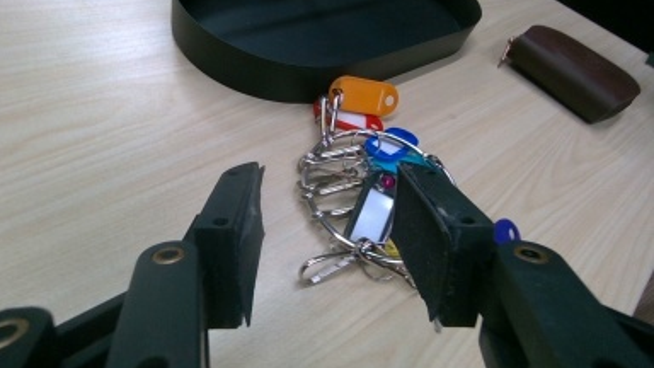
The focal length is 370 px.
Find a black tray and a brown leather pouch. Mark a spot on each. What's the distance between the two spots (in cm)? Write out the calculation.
Black tray: at (283, 26), depth ≈ 29.1 cm
Brown leather pouch: at (590, 86), depth ≈ 30.6 cm
Difference in the image plane ≈ 25.9 cm
Depth difference = 30.6 − 29.1 = 1.5 cm
Distance = √(difference in the image plane² + depth difference²) = √(25.9² + 1.5²) = 25.9 cm
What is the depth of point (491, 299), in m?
0.07
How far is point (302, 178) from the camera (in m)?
0.20
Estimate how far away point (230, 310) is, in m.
0.08
